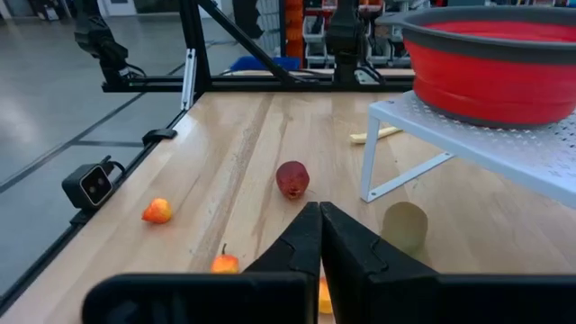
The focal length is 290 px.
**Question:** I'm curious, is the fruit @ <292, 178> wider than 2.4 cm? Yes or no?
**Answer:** yes

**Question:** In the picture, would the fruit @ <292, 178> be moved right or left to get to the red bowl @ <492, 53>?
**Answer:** right

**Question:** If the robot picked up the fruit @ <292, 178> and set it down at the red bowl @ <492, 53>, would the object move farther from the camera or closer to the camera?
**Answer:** closer

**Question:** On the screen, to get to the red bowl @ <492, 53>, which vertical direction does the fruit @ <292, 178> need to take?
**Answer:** up

